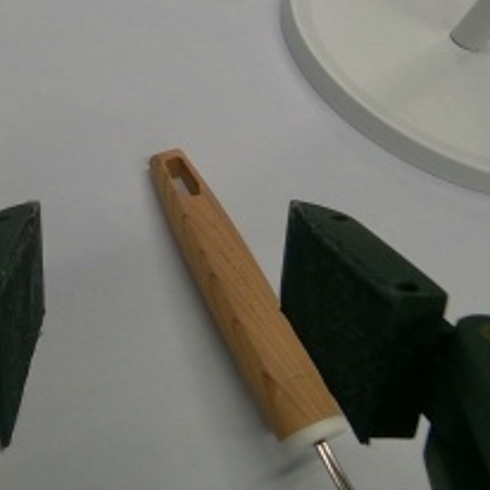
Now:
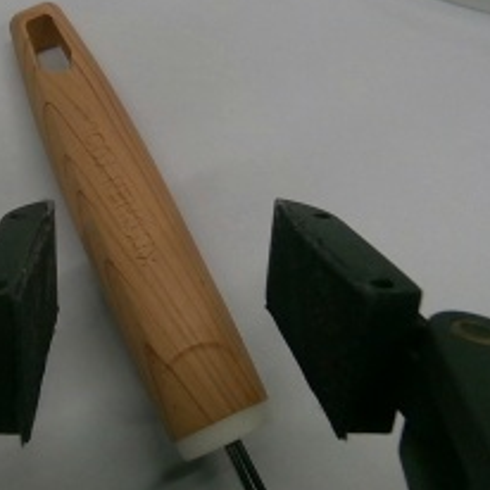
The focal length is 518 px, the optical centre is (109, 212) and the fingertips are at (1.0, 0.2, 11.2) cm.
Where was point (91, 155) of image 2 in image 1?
[220, 251]
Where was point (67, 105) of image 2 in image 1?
[200, 217]
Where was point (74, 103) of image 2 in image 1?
[205, 216]
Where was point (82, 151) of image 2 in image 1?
[213, 248]
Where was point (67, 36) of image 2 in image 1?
[195, 173]
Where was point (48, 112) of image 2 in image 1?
[186, 222]
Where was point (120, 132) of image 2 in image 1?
[236, 240]
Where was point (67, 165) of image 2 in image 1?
[202, 256]
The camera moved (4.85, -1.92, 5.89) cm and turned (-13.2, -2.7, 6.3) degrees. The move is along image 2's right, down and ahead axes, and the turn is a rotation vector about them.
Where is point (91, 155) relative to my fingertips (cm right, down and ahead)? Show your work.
In image 1: (220, 251)
Lens distortion: small
Without the rotation = (220, 251) rotated by (13.2, 2.7, -6.3) degrees = (244, 117)
Shift in x = 244 − 91 = 153 px
Pixels from centre = 244 − 109 = 135 px
Depth = (focal length × move right − pixels from centre × move ahead) ÷ shift = (518 × 4.85 − 135 × 5.89) ÷ 153 = (2512.3 − 795.15) ÷ 153 = 1717.15 ÷ 153 = 11.2 cm
Right of the camera = (x − centre x) × depth ÷ focal length = (91 − 109) × 11.2 ÷ 518 = -0.4 cm
Down from the camera = (y − centre y) × depth ÷ focal length = (155 − 212) × 11.2 ÷ 518 = -1.2 cm
From the fingertips = (right, down, depth) − fingertips = (-0.4, -1.2, 11.2) − (1.0, 0.2, 11.2) = (-1.4, -1.4, 0.0) cm
Would closing now pinch that exact spot? maybe
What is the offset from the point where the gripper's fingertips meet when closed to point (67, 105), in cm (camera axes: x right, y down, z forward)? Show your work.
In image 1: (200, 217)
Lens distortion: small
Without the rotation = (200, 217) rotated by (13.2, 2.7, -6.3) degrees = (222, 84)
Shift in x = 222 − 67 = 155 px
Pixels from centre = 222 − 109 = 113 px
Depth = (focal length × move right − pixels from centre × move ahead) ÷ shift = (518 × 4.85 − 113 × 5.89) ÷ 155 = (2512.3 − 665.57) ÷ 155 = 1846.73 ÷ 155 = 11.9 cm
Right of the camera = (x − centre x) × depth ÷ focal length = (67 − 109) × 11.9 ÷ 518 = -1.0 cm
Down from the camera = (y − centre y) × depth ÷ focal length = (105 − 212) × 11.9 ÷ 518 = -2.5 cm
From the fingertips = (right, down, depth) − fingertips = (-1.0, -2.5, 11.9) − (1.0, 0.2, 11.2) = (-2.0, -2.7, 0.7) cm
Would closing now pinch that exact spot? no
